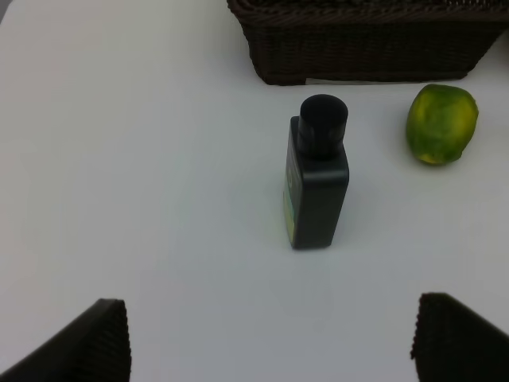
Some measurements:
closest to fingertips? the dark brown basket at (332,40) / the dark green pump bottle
the dark green pump bottle
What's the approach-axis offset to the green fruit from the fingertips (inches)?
~12.8 inches
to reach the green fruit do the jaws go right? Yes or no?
yes
